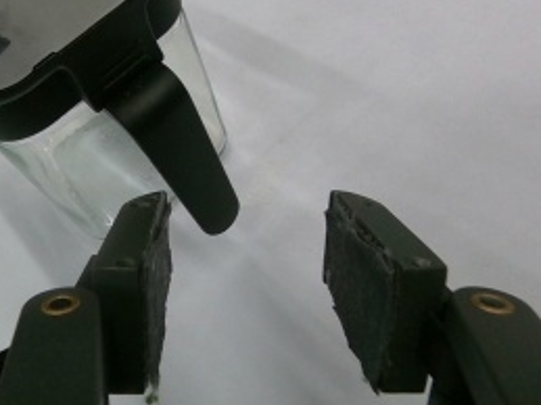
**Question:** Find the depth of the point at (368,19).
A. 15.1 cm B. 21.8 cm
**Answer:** B.

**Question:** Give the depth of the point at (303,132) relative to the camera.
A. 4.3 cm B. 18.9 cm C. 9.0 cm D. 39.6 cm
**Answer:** B.

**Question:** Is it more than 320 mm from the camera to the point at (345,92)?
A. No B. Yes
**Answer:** A.

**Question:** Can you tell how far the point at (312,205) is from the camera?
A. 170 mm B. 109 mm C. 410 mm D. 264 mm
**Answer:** A.

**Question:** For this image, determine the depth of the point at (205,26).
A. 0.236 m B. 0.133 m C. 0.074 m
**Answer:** A.

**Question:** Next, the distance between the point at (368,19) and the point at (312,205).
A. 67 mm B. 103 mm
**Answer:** B.

